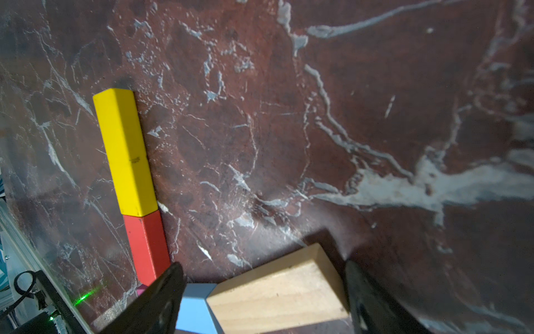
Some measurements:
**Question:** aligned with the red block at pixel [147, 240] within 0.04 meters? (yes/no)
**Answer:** No

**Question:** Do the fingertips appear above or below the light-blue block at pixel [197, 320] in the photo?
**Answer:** Above

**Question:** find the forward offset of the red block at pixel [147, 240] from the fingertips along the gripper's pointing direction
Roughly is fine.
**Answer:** Roughly 4 centimeters

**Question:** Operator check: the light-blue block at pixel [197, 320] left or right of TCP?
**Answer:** Left

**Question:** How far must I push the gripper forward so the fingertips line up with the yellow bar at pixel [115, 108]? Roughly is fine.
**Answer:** Roughly 7 centimeters

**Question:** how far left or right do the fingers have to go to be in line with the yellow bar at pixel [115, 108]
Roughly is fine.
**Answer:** 11 centimeters left

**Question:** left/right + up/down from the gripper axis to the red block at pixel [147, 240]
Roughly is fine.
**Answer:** 9 centimeters left; 3 centimeters down

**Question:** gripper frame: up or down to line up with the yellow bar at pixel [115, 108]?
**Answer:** Up

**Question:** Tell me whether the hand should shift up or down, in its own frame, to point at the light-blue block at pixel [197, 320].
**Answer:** Down

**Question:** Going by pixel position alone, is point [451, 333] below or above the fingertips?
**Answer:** Below

